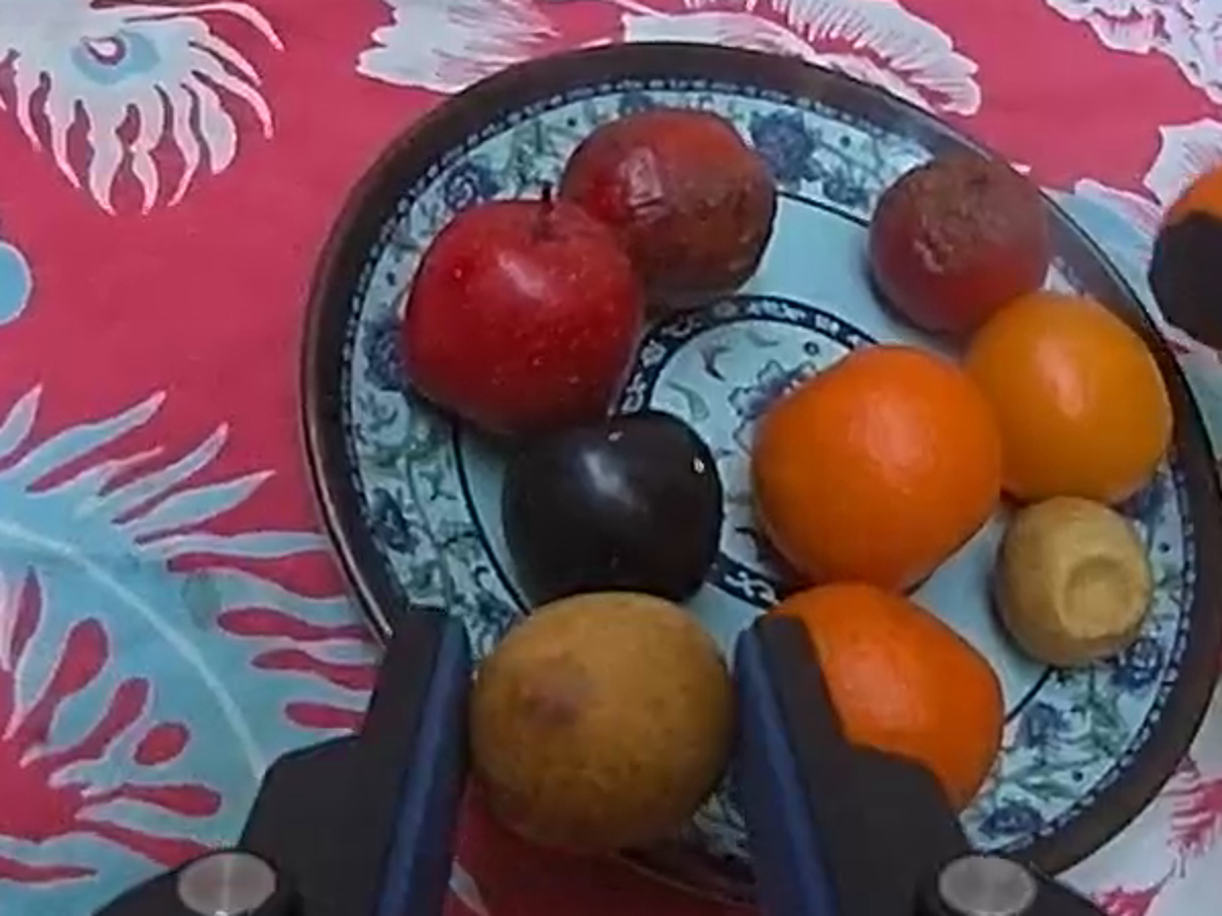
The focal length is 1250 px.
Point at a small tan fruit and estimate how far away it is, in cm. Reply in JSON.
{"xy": [1076, 578], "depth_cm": 16.2}
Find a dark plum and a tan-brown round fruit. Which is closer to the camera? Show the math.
Dark plum: at (613, 506), depth ≈ 14.7 cm
Tan-brown round fruit: at (602, 721), depth ≈ 10.8 cm
Comparison: 10.8 < 14.7
Answer: tan-brown round fruit
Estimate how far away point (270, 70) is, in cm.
21.0
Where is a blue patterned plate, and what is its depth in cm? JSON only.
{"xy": [1184, 547], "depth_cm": 18.5}
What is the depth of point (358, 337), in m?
0.168
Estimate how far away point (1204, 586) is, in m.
0.179
